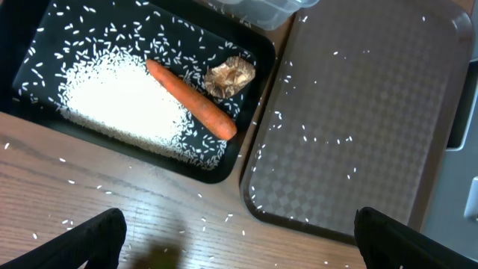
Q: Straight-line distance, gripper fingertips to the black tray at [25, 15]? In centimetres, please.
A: 32.2
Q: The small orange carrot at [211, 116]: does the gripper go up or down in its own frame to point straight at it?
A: down
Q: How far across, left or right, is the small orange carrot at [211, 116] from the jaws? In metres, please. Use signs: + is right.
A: -0.034
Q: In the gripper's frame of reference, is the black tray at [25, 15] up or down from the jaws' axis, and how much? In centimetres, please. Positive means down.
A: -7.4
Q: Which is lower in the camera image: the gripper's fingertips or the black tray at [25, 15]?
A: the gripper's fingertips
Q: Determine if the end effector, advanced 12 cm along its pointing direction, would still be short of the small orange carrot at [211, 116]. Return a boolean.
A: true
